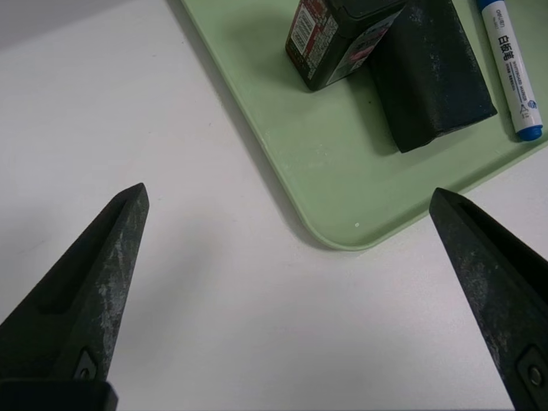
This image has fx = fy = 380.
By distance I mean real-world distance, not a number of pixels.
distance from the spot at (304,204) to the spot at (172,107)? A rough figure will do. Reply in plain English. The segment joining the spot at (304,204) and the spot at (172,107) has a length of 0.11 m.
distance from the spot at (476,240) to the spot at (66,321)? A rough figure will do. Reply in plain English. The segment joining the spot at (476,240) and the spot at (66,321) has a length of 0.10 m.
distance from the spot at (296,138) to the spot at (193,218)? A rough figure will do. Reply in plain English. The segment joining the spot at (296,138) and the spot at (193,218) has a length of 0.09 m.
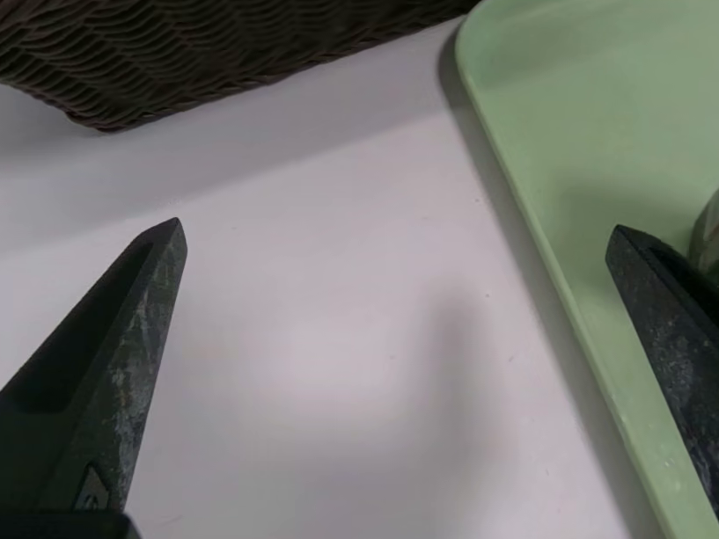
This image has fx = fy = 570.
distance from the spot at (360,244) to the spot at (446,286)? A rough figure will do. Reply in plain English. The segment joining the spot at (360,244) and the spot at (446,286) has a length of 0.04 m.
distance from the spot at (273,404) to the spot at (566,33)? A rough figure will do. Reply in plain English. The segment joining the spot at (273,404) and the spot at (566,33) has a length of 0.19 m.
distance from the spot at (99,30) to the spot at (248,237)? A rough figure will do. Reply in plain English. The segment joining the spot at (99,30) and the spot at (248,237) has a length of 0.09 m.
